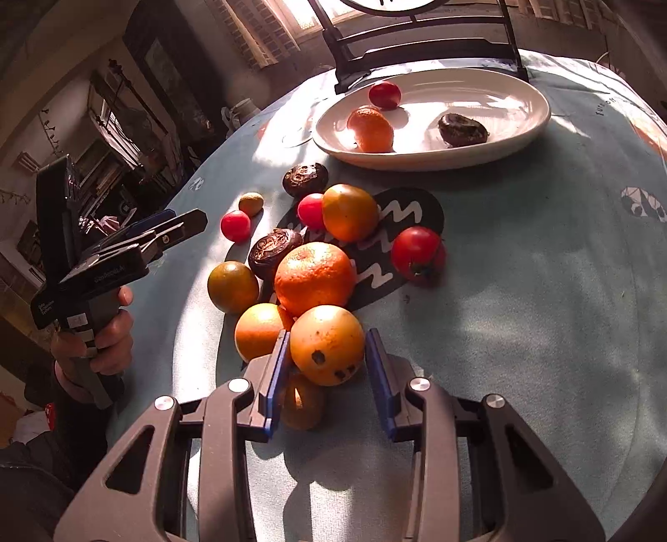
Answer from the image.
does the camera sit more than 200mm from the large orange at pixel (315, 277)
no
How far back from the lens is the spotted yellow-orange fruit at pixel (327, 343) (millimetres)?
around 108mm
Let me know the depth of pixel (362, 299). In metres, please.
around 0.15m
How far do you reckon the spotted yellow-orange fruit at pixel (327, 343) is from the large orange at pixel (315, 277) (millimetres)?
around 36mm
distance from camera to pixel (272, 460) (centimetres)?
around 11cm
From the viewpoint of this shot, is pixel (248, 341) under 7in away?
yes
